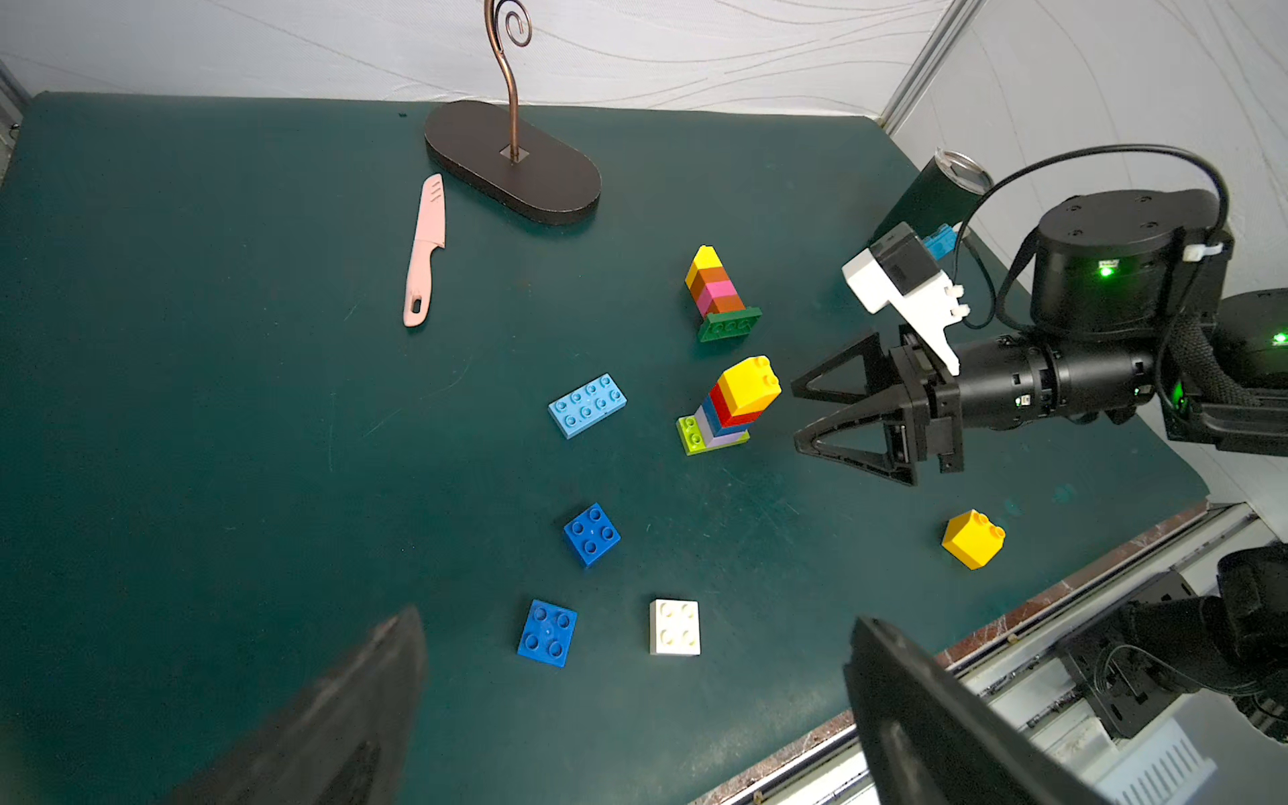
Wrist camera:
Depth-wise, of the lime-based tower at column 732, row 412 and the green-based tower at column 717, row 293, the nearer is the lime-based tower.
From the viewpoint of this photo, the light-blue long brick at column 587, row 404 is 395 millimetres away.
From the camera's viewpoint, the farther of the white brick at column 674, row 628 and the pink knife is the pink knife.
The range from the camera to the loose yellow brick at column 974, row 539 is 397 millimetres.
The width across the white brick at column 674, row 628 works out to 35 millimetres.
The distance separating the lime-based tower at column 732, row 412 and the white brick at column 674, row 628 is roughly 152 millimetres.
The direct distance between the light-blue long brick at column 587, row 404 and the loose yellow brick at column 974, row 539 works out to 359 millimetres.
